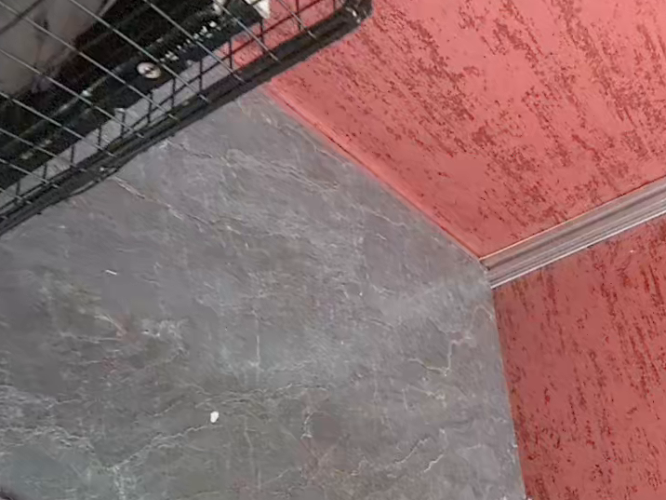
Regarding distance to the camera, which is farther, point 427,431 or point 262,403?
point 427,431

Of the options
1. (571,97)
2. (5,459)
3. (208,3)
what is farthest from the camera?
(571,97)

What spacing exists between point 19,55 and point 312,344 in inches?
11.63

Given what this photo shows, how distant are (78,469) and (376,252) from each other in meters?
0.349

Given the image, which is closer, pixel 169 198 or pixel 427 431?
pixel 169 198

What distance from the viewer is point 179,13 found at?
0.222 metres

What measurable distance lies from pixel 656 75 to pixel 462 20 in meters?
0.228

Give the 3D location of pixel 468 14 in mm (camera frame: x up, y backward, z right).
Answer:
(195, -558, 121)

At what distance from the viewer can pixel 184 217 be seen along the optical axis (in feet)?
1.557

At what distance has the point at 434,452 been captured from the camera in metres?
0.598

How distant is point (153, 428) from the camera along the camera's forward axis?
393mm

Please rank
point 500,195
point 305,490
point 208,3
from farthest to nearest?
point 500,195
point 305,490
point 208,3

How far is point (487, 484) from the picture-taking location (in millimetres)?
655

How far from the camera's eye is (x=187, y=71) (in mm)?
234

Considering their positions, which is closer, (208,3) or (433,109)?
(208,3)

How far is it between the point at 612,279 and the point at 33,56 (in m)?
0.713

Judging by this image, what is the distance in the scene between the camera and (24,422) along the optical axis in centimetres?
34.8

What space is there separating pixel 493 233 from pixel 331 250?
1.147 feet

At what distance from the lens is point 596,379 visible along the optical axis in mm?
762

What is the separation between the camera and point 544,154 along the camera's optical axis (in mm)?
718

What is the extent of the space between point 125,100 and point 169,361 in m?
0.212

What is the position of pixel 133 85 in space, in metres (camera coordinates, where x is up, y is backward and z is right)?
(0.049, -0.238, -0.059)

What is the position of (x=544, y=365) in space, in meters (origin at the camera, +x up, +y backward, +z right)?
(-0.148, -0.819, 0.287)
